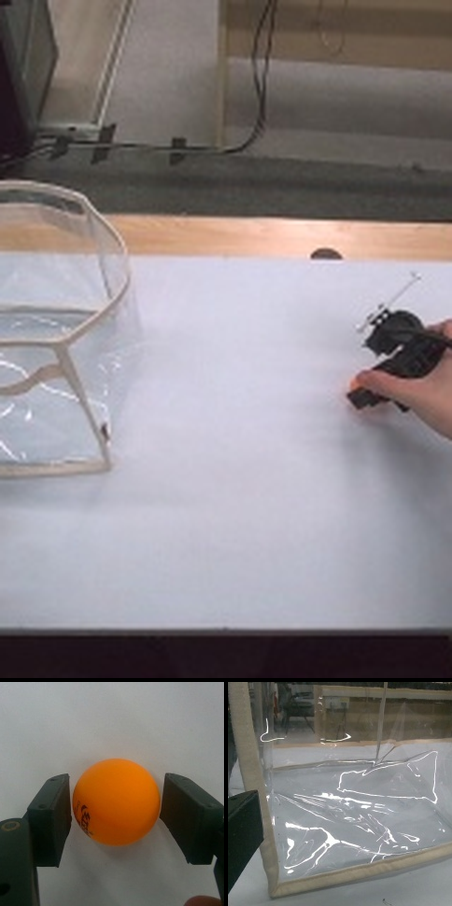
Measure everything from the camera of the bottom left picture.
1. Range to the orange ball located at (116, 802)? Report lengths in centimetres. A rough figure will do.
8
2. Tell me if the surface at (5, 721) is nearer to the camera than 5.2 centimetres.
Nope.
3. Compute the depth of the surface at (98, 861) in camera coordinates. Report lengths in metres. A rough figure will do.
0.12
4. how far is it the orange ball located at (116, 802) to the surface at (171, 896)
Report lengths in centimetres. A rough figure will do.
7
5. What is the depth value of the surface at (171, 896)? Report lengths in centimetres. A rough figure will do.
12
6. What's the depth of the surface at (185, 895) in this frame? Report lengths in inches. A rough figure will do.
5
